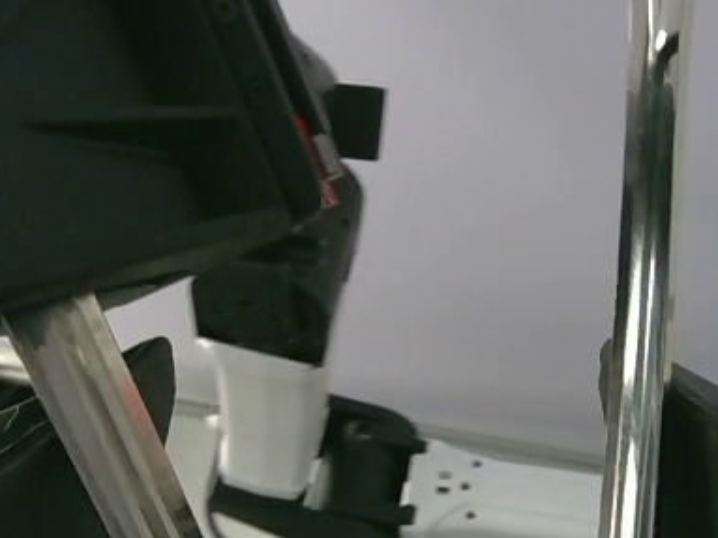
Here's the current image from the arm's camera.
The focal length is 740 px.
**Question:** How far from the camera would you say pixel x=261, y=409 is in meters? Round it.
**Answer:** 0.38 m

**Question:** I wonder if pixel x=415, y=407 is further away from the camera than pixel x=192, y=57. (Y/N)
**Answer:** Y

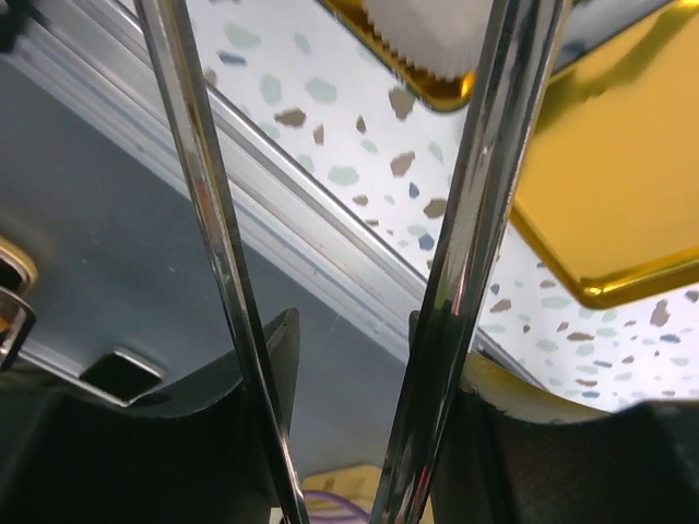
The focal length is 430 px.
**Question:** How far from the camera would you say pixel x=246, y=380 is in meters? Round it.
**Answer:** 0.08 m

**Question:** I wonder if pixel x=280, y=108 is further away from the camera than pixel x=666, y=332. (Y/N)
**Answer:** N

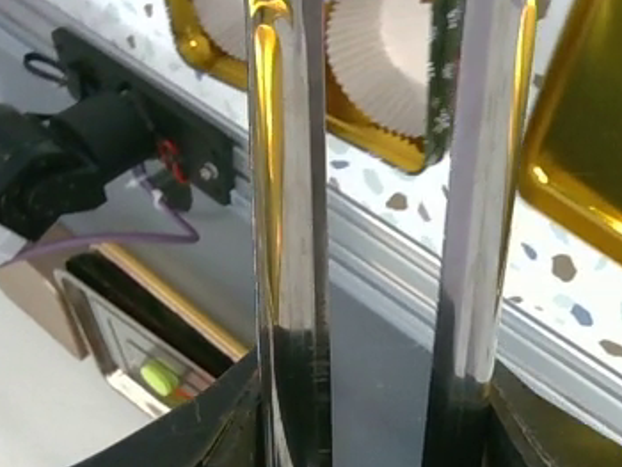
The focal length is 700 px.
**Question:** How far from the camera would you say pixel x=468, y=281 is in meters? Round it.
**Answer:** 0.09 m

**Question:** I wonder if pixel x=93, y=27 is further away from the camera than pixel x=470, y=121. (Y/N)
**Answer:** Y

